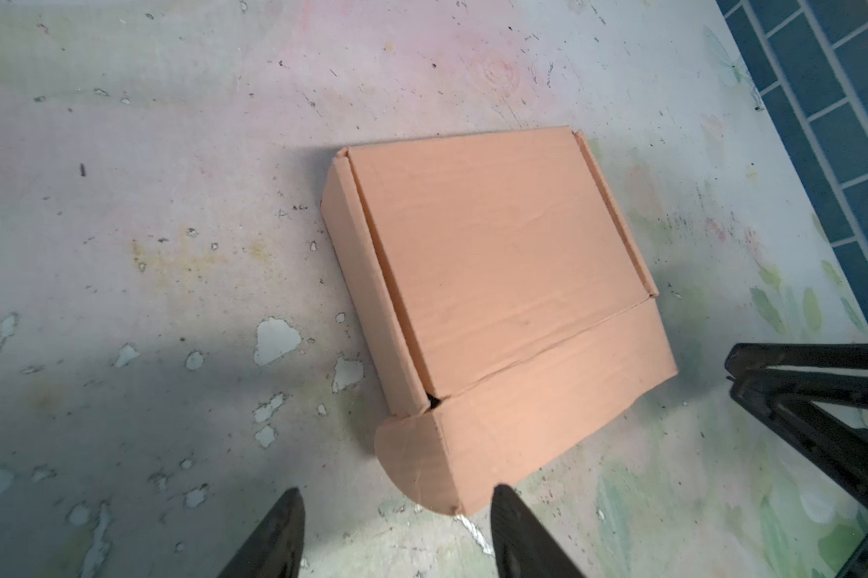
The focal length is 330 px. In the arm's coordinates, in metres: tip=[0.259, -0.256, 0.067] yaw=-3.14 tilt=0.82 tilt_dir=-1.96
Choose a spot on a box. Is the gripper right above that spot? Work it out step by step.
Box: at (499, 279)
Spot straight below the gripper: (341, 470)
Error right in the image ≈ 0.057 m
Error up in the image ≈ 0.075 m
Image right, in the arm's axes = (cos(yaw), sin(yaw)) = (cos(-3.14), sin(-3.14)) = (-1.000, -0.002)
Image up, in the arm's axes = (-sin(yaw), cos(yaw)) = (0.002, -1.000)
Move = error right × image right + error up × image up = 0.057 × (-1.000, -0.002) + 0.075 × (0.002, -1.000) = (-0.057, -0.075) m
New position = tip + move = (0.259, -0.256) + (-0.057, -0.075) = (0.202, -0.331) m
Length of the move = √((-0.057)² + (-0.075)²) = 0.094 m
Lined up (within 0.02 m)? 0.094 ≥ 0.02, so no
